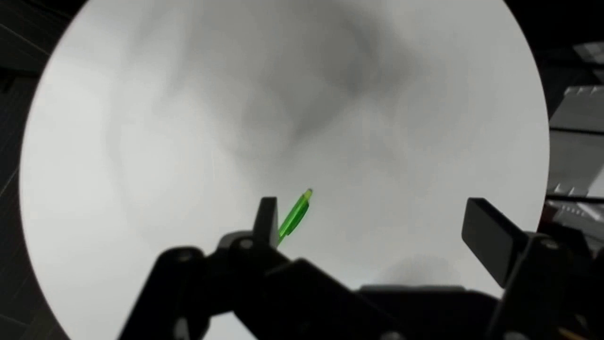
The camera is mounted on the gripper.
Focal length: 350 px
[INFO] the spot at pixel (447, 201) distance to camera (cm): 43.0
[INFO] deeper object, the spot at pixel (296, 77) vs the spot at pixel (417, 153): spot at pixel (417, 153)
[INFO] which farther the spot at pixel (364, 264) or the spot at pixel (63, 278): spot at pixel (364, 264)
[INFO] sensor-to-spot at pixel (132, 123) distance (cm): 32.0
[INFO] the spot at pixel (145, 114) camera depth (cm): 32.1
